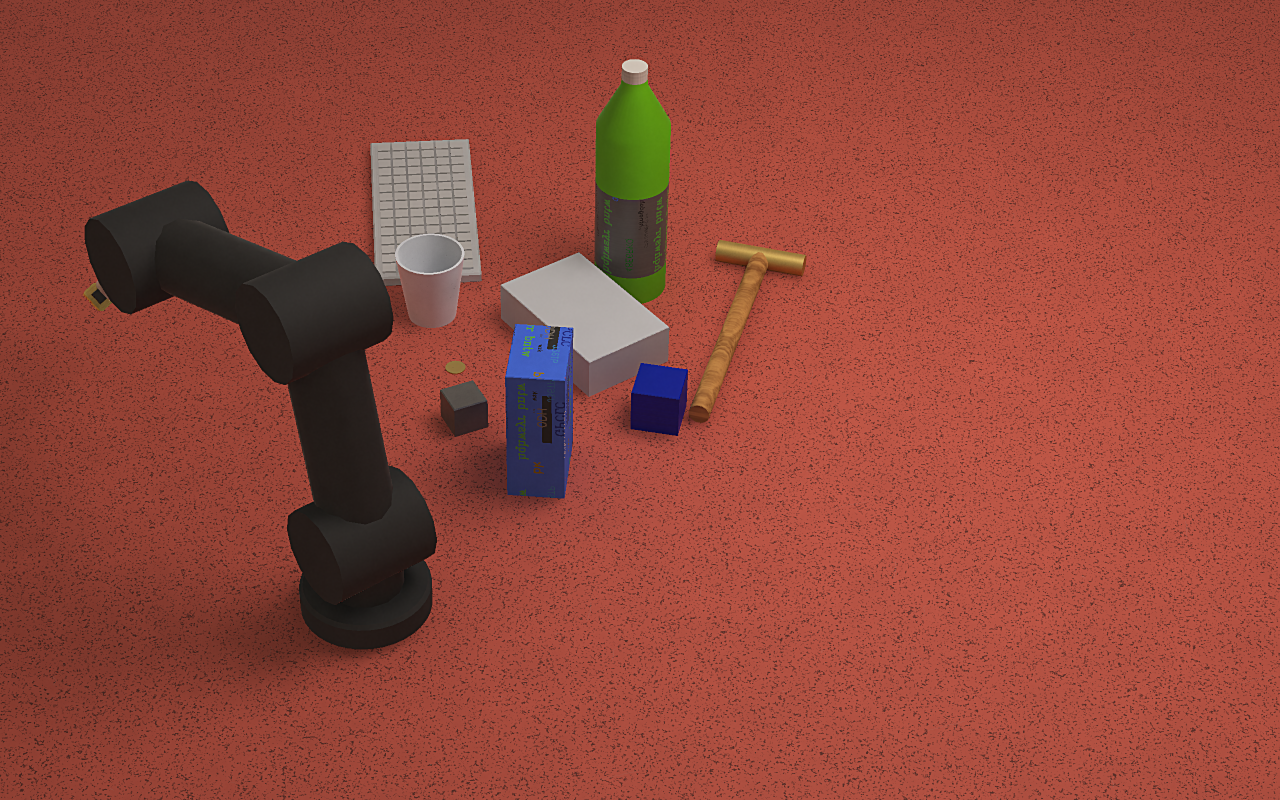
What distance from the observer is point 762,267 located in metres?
2.87

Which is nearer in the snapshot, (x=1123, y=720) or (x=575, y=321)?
(x=1123, y=720)

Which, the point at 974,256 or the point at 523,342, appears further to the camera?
the point at 974,256

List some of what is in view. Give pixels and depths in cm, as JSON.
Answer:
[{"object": "block", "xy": [659, 399], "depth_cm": 262.0}, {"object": "keyboard", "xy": [423, 200], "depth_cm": 297.3}]

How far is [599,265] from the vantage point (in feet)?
9.27

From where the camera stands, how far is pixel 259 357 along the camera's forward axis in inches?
88.40

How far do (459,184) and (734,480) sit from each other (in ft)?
2.11

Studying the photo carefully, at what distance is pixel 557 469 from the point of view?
253.6cm

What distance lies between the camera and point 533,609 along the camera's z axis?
7.972 ft

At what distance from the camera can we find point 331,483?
2292 millimetres

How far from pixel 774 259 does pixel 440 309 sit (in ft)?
1.39

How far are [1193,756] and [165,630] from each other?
104.5cm

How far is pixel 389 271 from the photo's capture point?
285.1cm

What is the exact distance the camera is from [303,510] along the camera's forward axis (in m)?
2.32

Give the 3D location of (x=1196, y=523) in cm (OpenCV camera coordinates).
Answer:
(61.1, 13.6, 255.5)

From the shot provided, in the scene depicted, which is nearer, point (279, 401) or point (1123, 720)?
point (1123, 720)

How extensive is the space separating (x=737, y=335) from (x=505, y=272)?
0.32m

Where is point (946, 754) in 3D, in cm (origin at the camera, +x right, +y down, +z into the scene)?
(30.1, 34.8, 228.8)
